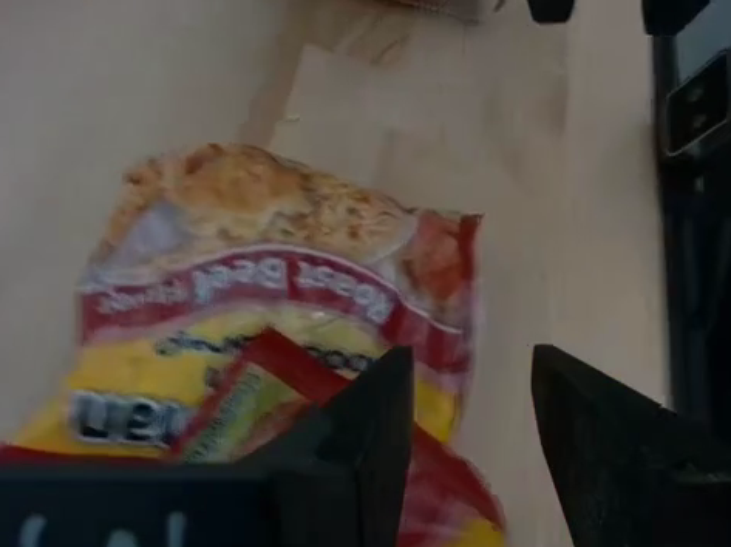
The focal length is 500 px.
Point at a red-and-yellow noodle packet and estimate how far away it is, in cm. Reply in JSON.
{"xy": [252, 246], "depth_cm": 14.6}
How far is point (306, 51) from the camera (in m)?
0.229
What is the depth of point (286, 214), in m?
0.153
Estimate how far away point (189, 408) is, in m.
0.132
